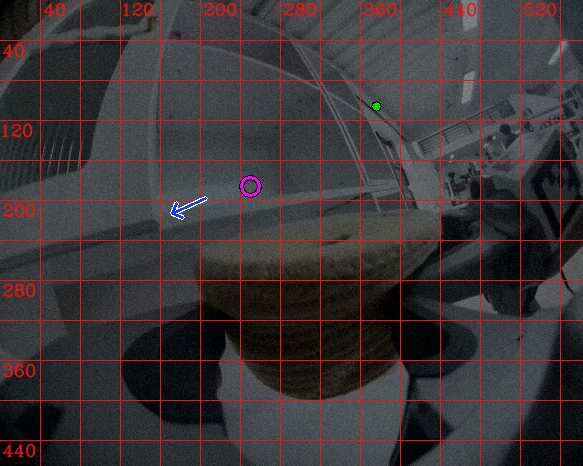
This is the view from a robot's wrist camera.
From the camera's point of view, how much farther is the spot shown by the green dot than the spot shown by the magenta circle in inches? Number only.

55.9

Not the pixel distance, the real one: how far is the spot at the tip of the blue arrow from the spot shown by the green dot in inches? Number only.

113.6

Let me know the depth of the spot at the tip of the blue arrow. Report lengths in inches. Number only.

5.4

